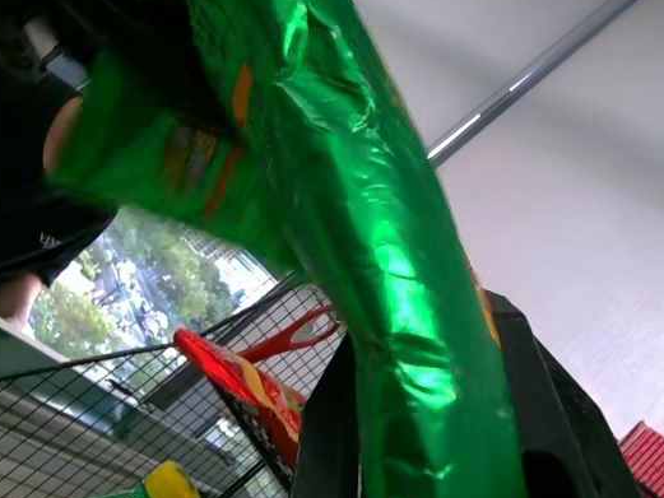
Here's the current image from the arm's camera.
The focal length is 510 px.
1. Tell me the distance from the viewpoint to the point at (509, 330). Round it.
7 centimeters
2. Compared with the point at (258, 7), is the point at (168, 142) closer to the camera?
No
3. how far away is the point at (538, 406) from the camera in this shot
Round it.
6 centimeters
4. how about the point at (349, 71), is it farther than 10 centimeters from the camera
No
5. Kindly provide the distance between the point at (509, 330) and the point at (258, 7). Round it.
6 centimeters
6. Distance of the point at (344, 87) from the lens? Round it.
6 centimeters
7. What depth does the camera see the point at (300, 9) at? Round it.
6 centimeters
